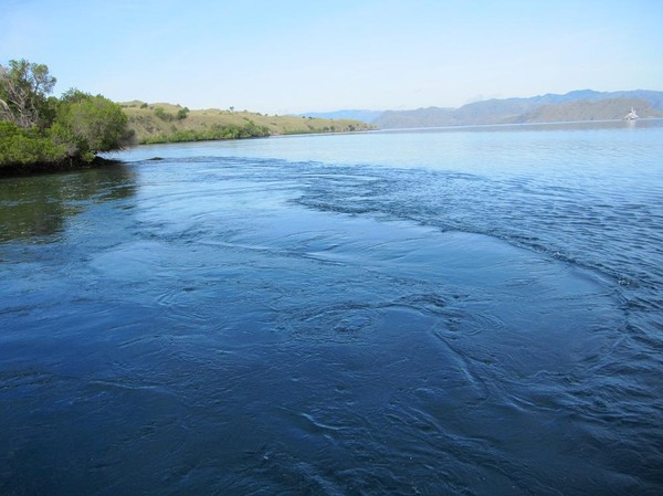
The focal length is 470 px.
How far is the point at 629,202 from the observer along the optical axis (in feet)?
58.4

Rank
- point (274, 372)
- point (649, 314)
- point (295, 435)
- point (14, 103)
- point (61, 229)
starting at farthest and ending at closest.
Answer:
point (14, 103) > point (61, 229) > point (649, 314) > point (274, 372) > point (295, 435)

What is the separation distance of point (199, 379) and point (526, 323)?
5.47 meters

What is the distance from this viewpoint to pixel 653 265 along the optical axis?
1062cm

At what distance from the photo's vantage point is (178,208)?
871 inches

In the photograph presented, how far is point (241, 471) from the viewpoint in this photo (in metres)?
4.95

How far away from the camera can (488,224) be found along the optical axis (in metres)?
15.5

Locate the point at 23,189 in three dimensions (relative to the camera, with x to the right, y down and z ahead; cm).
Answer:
(-2114, -402, 3212)

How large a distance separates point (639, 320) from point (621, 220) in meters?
8.47

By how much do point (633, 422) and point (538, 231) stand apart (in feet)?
31.5

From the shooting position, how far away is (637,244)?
12.3 meters

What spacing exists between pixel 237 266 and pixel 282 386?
19.6 ft

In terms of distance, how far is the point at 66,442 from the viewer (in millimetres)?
5539

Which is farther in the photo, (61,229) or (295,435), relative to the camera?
(61,229)

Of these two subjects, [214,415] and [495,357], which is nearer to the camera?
[214,415]

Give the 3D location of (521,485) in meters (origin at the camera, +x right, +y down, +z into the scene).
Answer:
(1.86, 2.34, 4.60)

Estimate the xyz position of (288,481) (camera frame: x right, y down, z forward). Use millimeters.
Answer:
(-433, 2374, 4762)

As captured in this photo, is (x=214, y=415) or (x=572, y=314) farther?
(x=572, y=314)

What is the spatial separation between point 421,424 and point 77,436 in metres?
4.11

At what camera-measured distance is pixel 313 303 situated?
9.23 meters

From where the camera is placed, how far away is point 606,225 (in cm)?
1445

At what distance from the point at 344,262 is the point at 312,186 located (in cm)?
1642

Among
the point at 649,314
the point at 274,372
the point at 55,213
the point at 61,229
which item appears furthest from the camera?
the point at 55,213
